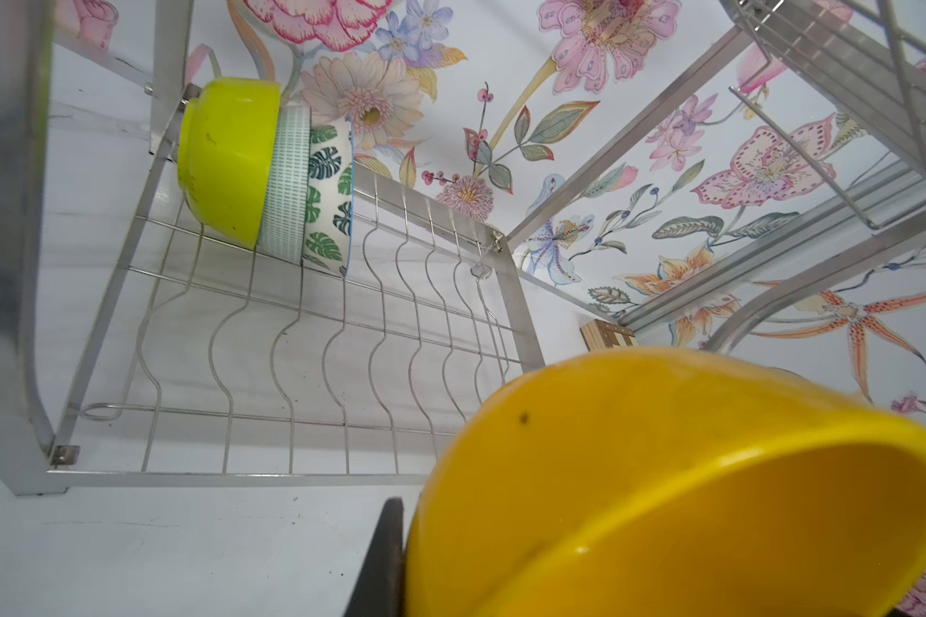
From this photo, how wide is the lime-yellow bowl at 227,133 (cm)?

5.9 cm

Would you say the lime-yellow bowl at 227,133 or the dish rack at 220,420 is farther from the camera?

The dish rack

